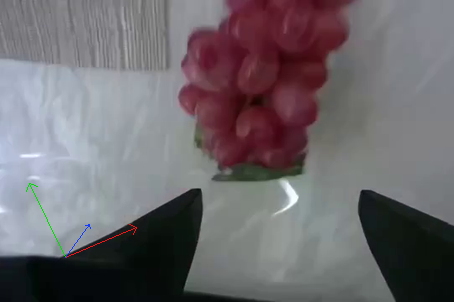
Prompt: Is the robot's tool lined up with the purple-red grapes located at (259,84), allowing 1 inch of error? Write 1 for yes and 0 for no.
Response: 0

